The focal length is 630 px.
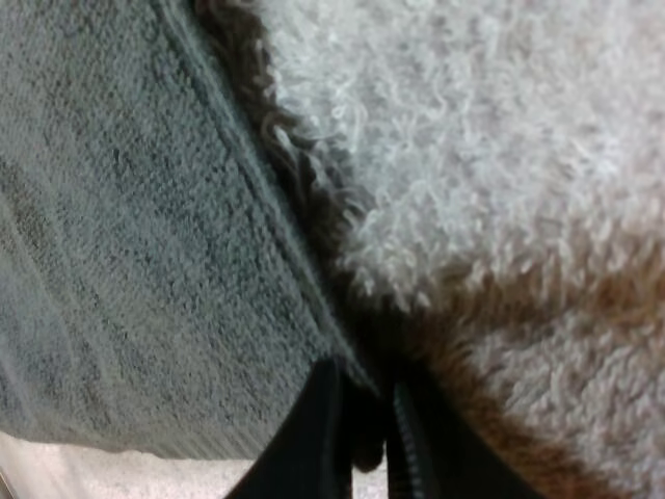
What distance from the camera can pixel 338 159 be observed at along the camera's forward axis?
10.3 centimetres

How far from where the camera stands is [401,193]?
0.097 m

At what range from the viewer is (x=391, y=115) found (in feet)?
0.304

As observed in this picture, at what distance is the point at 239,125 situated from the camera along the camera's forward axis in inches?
4.36

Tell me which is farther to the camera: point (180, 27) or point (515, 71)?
point (180, 27)

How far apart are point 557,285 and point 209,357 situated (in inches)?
3.67

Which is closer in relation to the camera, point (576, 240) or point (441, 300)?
point (576, 240)

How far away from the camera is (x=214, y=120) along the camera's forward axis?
113mm

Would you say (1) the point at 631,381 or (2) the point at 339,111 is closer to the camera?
(1) the point at 631,381

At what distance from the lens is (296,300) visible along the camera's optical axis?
0.119 m

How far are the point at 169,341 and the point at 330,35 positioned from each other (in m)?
0.095

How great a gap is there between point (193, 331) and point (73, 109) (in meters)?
0.056

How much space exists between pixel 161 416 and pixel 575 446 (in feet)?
0.436

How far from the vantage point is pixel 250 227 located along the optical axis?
119mm

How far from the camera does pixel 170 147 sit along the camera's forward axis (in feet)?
0.409

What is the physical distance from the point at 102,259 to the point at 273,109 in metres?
0.079

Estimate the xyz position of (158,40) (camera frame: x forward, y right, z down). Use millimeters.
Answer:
(112, -32, -38)

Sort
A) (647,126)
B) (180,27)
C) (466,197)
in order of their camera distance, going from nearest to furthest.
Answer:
(647,126), (466,197), (180,27)

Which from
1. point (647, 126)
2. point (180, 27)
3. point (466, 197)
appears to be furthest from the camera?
point (180, 27)

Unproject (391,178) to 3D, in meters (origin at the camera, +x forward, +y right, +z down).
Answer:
(0.098, 0.008, -0.013)

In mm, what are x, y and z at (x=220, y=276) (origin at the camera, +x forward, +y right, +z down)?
(131, -25, 3)

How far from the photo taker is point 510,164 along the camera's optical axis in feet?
0.259
